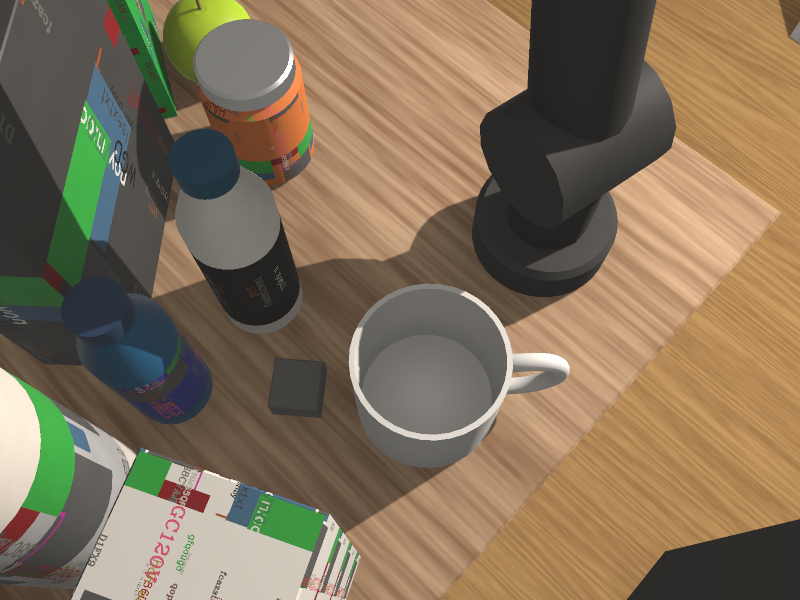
the mug at 437,373 depth (from camera): 47.8 cm
measured distance the block at 297,387 to the jar at 256,97: 17.1 cm
depth margin the jar at 256,97 over the bottle at 137,350: 6.9 cm
distance to point 706,287 minus distance to point 455,292: 8.6 cm
est. distance the bottle at 137,350 to the mug at 437,373: 18.5 cm
Distance (point 277,149, point 146,163): 8.2 cm
depth to the block at 297,387: 45.7 cm
